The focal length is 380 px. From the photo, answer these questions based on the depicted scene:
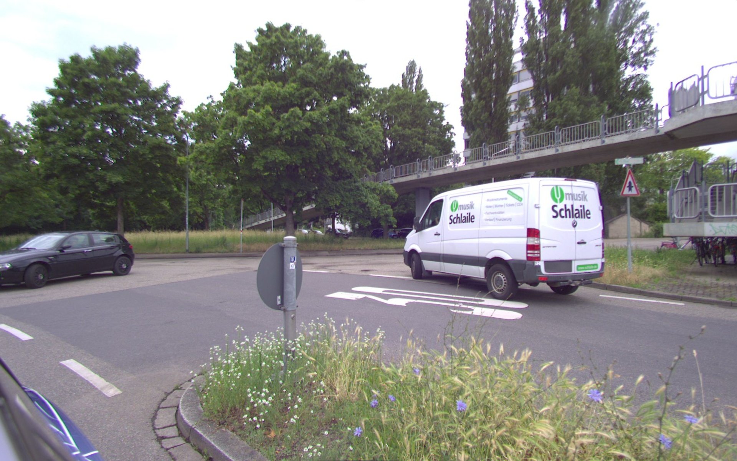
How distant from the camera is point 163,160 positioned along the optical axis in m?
21.9

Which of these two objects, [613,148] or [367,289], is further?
[613,148]

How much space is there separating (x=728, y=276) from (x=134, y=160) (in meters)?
26.7

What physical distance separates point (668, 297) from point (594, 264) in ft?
8.86

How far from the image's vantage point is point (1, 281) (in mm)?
9340

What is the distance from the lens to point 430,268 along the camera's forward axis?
31.9 ft

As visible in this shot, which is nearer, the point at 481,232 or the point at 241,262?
the point at 481,232

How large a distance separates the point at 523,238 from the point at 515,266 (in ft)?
1.79

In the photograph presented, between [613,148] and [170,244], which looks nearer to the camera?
[613,148]

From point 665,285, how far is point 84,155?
82.1 feet

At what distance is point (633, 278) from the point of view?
359 inches

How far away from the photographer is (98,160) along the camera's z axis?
2083cm

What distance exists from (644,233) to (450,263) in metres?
5.38

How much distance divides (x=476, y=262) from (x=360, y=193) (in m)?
16.6

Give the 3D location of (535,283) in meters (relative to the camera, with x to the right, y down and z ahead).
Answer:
(3.10, 0.94, 6.87)

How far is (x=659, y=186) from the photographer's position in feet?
226

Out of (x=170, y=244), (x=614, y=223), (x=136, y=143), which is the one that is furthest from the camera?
(x=170, y=244)

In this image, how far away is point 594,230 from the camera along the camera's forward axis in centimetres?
688

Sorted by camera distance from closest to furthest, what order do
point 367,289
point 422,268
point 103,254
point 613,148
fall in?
point 367,289
point 422,268
point 103,254
point 613,148

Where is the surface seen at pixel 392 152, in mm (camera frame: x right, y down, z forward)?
(2929, -7358, 37765)

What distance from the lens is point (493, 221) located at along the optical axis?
7.78 m

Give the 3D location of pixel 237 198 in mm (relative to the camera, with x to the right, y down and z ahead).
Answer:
(-7993, -1871, 24363)

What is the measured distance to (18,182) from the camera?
2518 centimetres
